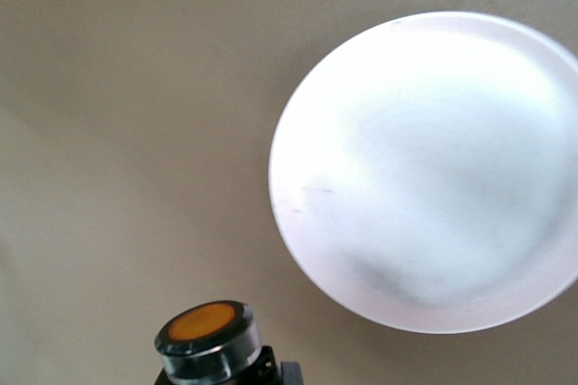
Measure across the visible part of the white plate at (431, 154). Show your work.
Physical size: about 18.3 cm
Opposite edges: (431, 14), (431, 332)
Size in the image = 332 - 14 = 318 px
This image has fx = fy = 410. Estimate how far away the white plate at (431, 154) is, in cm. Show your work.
Distance from the camera = focal length * physical size / size in the image = 410 * 18.3 / 318 = 23.6 cm
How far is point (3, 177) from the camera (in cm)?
46.7
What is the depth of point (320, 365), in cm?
33.5
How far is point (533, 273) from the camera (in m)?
0.224
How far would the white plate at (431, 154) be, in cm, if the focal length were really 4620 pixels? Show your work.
Distance from the camera = focal length * physical size / size in the image = 4620 * 18.3 / 318 = 265.9 cm
